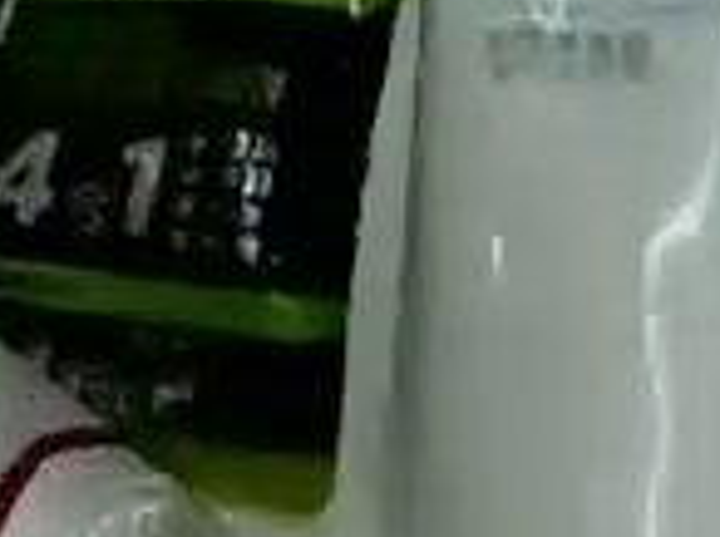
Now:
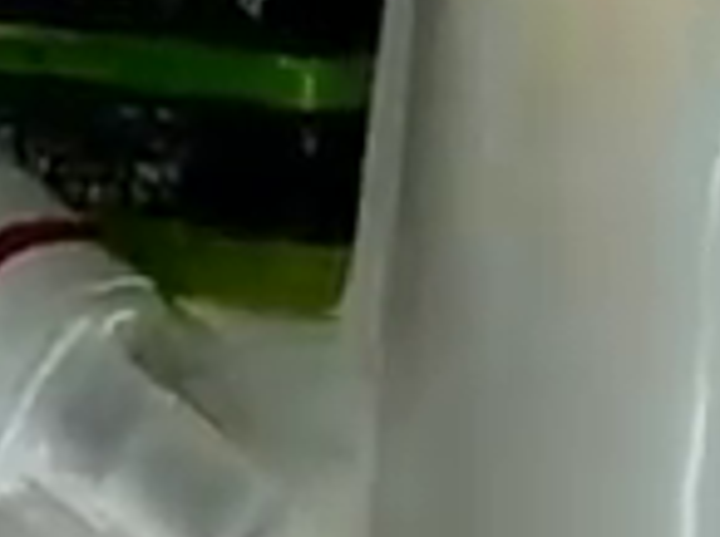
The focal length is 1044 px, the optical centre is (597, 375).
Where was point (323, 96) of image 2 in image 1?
[309, 327]
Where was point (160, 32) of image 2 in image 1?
[170, 273]
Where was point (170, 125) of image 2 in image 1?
[183, 352]
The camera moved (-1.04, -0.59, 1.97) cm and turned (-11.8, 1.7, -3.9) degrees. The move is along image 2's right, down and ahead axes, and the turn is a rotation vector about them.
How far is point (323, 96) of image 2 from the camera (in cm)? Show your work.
Same point in image 1: (309, 327)
Lens distortion: too large to triangulate
Depth ≈ 11.7 cm
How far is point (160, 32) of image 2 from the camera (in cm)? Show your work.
Same point in image 1: (170, 273)
Lens distortion: too large to triangulate
Depth ≈ 11.6 cm
